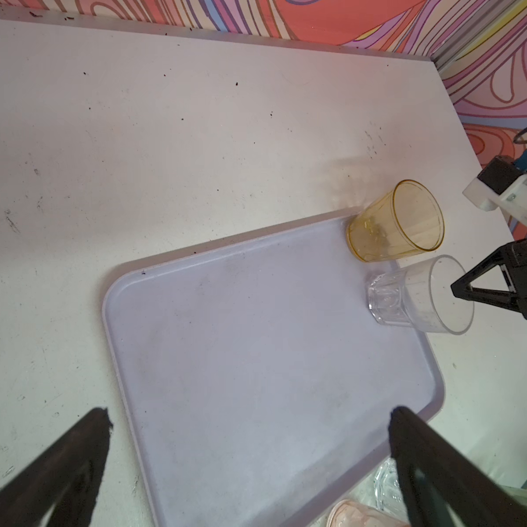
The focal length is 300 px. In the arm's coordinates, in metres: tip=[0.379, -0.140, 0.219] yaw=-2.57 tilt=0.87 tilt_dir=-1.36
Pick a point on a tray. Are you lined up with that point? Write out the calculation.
Tray: at (265, 377)
Spot straight below the gripper: (158, 389)
Error right in the image ≈ 0.110 m
Error up in the image ≈ 0.008 m
Image right, in the arm's axes = (cos(yaw), sin(yaw)) = (cos(-2.57), sin(-2.57)) = (-0.841, -0.541)
Image up, in the arm's axes = (-sin(yaw), cos(yaw)) = (0.541, -0.841)
Move = error right * image right + error up * image up = 0.110 * (-0.841, -0.541) + 0.008 * (0.541, -0.841) = (-0.088, -0.066) m
New position = tip + move = (0.379, -0.140) + (-0.088, -0.066) = (0.291, -0.206) m
Distance to move = sqrt((-0.088)^2 + (-0.066)^2) = 0.110 m
Lined up (within 0.02 m)? 0.110 >= 0.02, so no
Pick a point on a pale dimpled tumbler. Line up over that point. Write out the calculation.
Pale dimpled tumbler: at (397, 229)
Spot straight below the gripper: (158, 389)
Error right in the image ≈ 0.229 m
Error up in the image ≈ 0.151 m
Image right, in the arm's axes = (cos(yaw), sin(yaw)) = (cos(-2.57), sin(-2.57)) = (-0.841, -0.541)
Image up, in the arm's axes = (-sin(yaw), cos(yaw)) = (0.541, -0.841)
Move = error right * image right + error up * image up = 0.229 * (-0.841, -0.541) + 0.151 * (0.541, -0.841) = (-0.111, -0.251) m
New position = tip + move = (0.379, -0.140) + (-0.111, -0.251) = (0.268, -0.391) m
Distance to move = sqrt((-0.111)^2 + (-0.251)^2) = 0.274 m
Lined up already (within 0.02 m)? 0.274 >= 0.02, so no
